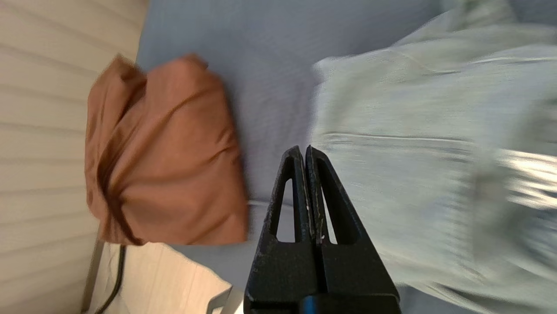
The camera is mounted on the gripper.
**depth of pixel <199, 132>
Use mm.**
388

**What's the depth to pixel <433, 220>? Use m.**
0.215

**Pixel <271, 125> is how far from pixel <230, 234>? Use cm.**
15.8

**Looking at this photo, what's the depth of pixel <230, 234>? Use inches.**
14.9

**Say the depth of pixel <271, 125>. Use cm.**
39.1

